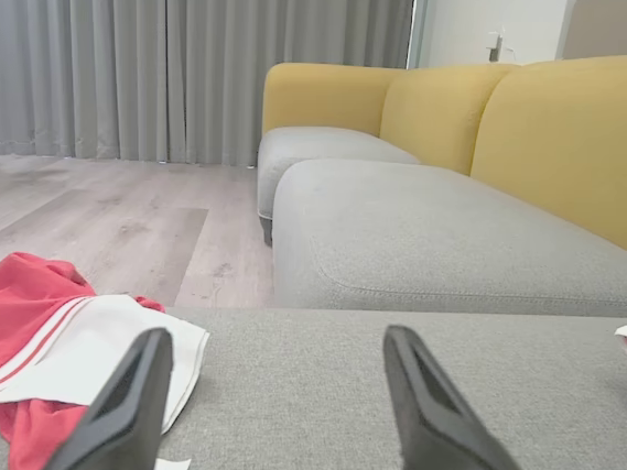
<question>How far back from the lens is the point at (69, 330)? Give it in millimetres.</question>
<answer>328 millimetres</answer>
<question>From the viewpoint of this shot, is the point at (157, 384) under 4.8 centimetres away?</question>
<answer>no</answer>
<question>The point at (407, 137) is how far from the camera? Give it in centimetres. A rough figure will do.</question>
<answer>238 centimetres</answer>
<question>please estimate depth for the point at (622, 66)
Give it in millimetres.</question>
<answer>1164 millimetres</answer>
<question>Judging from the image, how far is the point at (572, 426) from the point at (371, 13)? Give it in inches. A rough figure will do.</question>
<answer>144 inches</answer>
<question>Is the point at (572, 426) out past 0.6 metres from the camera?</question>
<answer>no</answer>
